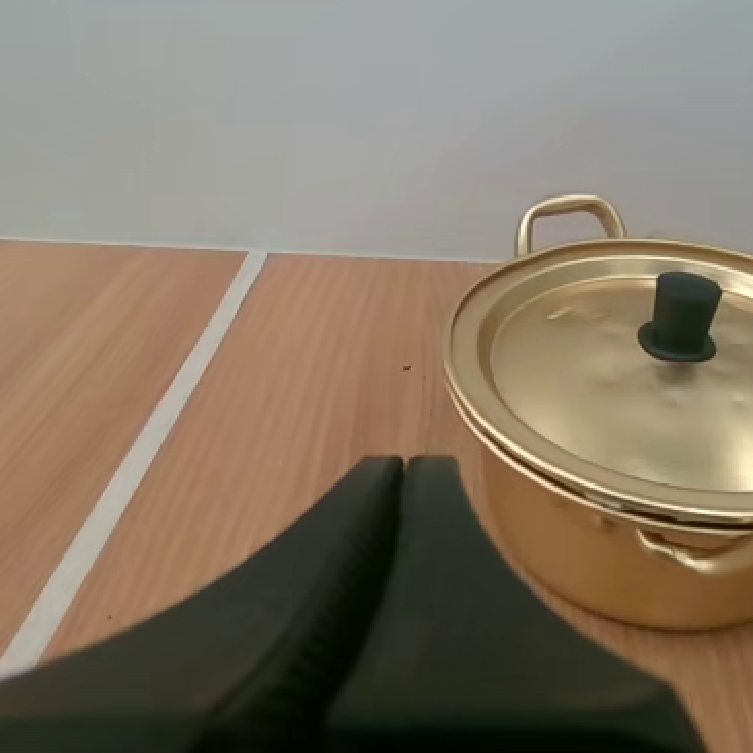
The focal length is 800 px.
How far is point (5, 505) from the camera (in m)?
0.307
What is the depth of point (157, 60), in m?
0.442
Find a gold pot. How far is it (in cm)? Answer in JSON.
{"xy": [686, 420], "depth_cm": 25.3}
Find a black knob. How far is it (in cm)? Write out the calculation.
Pixel: (684, 317)
Opposite edges: (674, 360), (684, 272)
Size in pixels = √((684 − 674)² + (360 − 272)²) = 89 px
Real size ≈ 3.1 cm
Distance from the camera = focal length × real size / size in pixels = 800 × 3.1 / 89 = 27.9 cm
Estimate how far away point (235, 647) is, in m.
0.064
